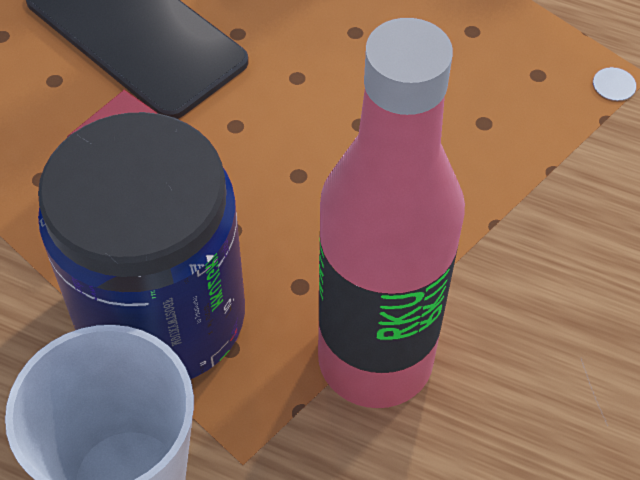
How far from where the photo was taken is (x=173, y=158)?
0.501 m

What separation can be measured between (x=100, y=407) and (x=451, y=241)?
0.192m

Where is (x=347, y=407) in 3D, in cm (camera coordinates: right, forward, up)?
(1.4, 56.7, -8.4)

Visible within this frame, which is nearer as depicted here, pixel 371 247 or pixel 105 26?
pixel 371 247

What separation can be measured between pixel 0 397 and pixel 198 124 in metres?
0.198

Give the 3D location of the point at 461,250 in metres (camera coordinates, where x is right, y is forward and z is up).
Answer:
(0.078, 0.618, -0.006)

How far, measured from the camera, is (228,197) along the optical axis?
0.511 meters

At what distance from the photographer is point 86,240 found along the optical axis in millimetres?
477

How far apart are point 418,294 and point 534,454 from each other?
0.430 ft

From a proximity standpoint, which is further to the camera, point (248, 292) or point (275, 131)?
point (275, 131)

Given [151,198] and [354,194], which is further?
[151,198]

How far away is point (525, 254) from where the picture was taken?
24.31 inches

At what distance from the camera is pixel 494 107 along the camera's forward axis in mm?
673

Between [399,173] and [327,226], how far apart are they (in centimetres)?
5.0

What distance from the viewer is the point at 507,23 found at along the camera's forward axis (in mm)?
710

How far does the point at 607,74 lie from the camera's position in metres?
0.685

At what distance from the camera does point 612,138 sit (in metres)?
0.662
